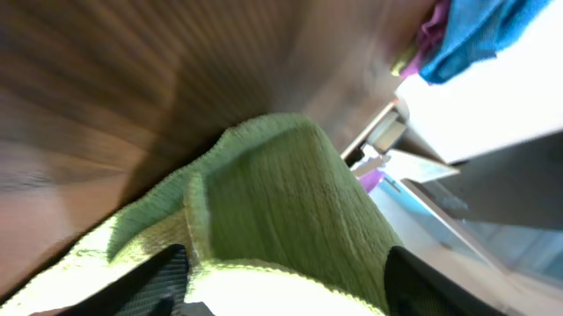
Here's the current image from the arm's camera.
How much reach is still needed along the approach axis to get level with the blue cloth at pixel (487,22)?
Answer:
About 30.1 centimetres along the axis.
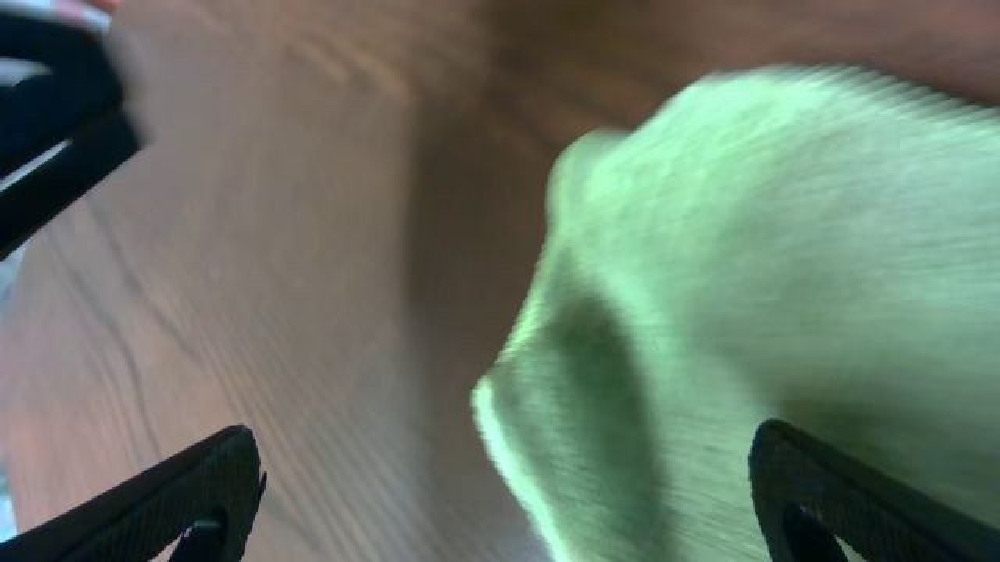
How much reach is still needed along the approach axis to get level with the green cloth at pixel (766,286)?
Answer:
About 4.6 centimetres along the axis.
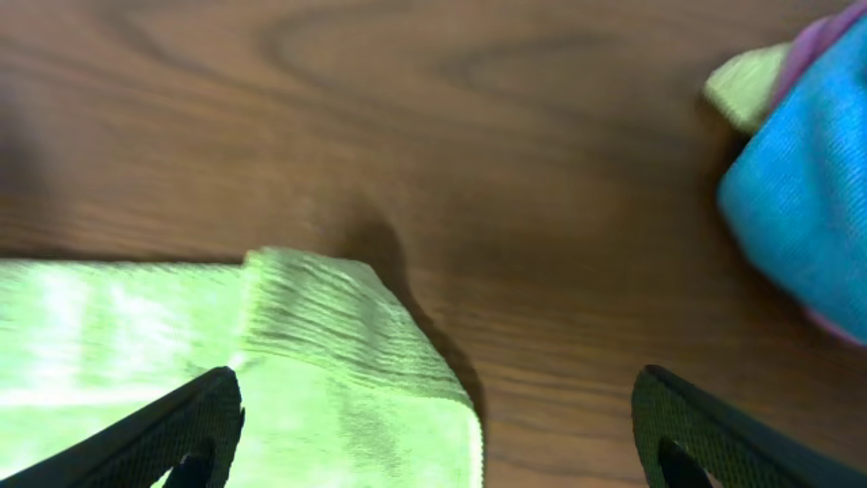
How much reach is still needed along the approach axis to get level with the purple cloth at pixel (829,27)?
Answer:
About 16.4 centimetres along the axis.
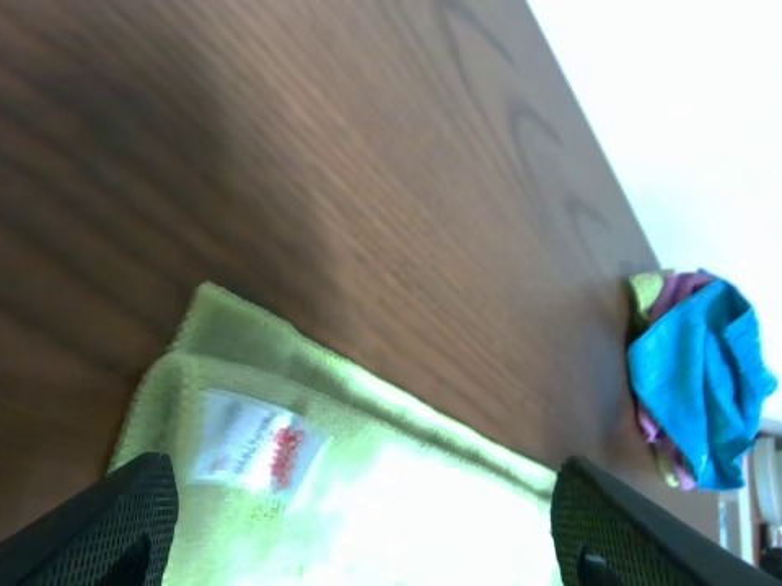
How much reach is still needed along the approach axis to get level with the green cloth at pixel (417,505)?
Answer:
About 8.8 centimetres along the axis.
